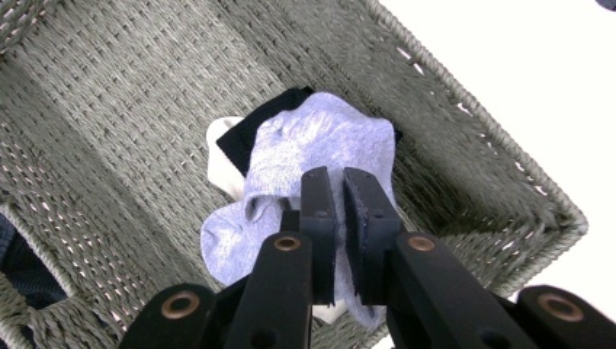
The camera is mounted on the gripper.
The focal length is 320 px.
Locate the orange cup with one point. Not in frame
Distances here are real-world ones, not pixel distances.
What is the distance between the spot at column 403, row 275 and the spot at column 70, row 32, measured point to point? 35.4 cm
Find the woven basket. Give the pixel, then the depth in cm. column 109, row 109, 28.2 cm
